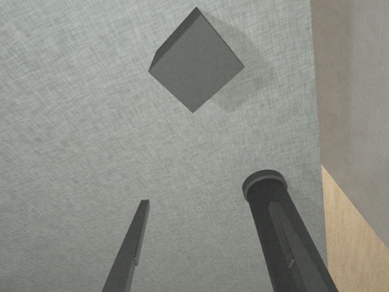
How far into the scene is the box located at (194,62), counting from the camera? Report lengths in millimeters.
Approximately 241 mm.
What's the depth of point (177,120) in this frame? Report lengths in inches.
Around 15.3 in.
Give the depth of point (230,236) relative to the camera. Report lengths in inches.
Estimated at 23.1 in.
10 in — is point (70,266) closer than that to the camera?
nope
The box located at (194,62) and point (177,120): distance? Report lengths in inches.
It comes to 6.2 in.
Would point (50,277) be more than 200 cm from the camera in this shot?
nope
